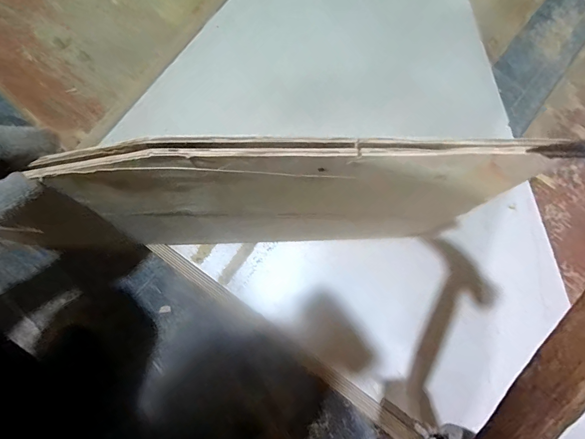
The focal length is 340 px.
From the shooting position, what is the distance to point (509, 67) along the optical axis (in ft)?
2.153

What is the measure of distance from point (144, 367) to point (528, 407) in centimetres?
50.0

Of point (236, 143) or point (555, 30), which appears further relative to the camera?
point (555, 30)

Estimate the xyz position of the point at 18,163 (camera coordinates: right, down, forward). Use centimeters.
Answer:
(-21.9, -4.5, 26.8)

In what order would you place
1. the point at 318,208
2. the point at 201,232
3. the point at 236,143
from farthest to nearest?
1. the point at 201,232
2. the point at 318,208
3. the point at 236,143

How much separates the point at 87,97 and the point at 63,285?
0.336 metres

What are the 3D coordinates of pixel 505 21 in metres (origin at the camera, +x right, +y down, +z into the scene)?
(0.415, -0.387, 0.671)

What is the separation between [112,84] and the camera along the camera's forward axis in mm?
602

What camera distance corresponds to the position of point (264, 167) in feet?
0.878

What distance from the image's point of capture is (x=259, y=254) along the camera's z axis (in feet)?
1.805

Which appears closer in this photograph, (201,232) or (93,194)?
(93,194)

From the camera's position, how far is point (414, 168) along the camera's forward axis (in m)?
0.284

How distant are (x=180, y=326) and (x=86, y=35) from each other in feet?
1.874

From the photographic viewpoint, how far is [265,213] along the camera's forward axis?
393 mm

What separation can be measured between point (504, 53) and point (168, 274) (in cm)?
74.1

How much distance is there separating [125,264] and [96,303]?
7.7 centimetres

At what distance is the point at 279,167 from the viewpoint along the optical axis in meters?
0.266

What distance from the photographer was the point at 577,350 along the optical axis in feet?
0.638

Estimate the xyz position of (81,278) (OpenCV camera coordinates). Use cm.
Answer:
(-35.6, 9.9, 57.2)

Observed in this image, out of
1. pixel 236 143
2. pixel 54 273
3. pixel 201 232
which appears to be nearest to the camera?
pixel 236 143

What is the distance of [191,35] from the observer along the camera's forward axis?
0.606 metres

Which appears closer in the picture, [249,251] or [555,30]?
[249,251]

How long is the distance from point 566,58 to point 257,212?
69.8 centimetres
